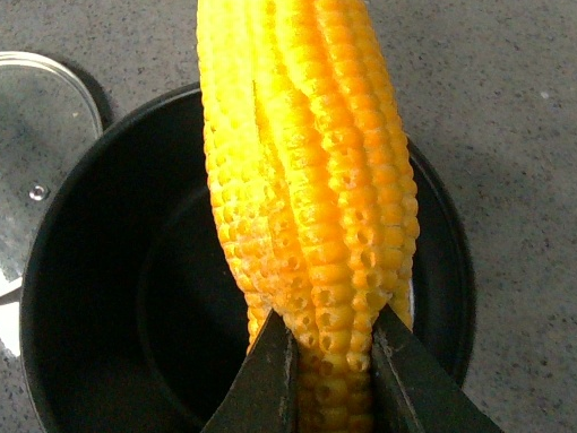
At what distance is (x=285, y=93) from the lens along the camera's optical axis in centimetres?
8.9

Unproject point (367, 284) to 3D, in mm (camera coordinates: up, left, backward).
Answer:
(-12, -14, -83)

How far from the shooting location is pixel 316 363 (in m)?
0.082

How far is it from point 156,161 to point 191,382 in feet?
0.368

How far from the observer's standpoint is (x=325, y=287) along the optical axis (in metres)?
0.082

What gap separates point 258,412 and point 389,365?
0.076 feet

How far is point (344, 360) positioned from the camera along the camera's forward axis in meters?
0.082

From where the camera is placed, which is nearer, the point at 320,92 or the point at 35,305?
the point at 320,92

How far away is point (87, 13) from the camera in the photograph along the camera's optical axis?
1.008ft

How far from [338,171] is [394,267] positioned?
2.2 centimetres

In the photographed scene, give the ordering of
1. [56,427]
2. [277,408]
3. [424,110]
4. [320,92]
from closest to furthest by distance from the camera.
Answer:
[277,408] → [320,92] → [56,427] → [424,110]

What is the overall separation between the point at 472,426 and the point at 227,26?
89 millimetres

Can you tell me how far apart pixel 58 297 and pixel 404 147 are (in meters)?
0.159

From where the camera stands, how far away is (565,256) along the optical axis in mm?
226

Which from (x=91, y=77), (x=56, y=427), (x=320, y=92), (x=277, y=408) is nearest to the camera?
(x=277, y=408)

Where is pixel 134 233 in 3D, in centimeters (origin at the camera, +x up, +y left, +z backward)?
(-0.9, 8.0, -23.4)

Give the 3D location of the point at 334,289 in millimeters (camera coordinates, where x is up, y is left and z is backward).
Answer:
(-13, -8, -82)

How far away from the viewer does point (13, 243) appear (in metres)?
0.266

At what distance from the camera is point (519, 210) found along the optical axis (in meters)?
0.235

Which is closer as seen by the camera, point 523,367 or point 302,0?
point 302,0

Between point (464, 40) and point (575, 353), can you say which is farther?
point (464, 40)

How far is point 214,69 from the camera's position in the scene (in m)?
0.099
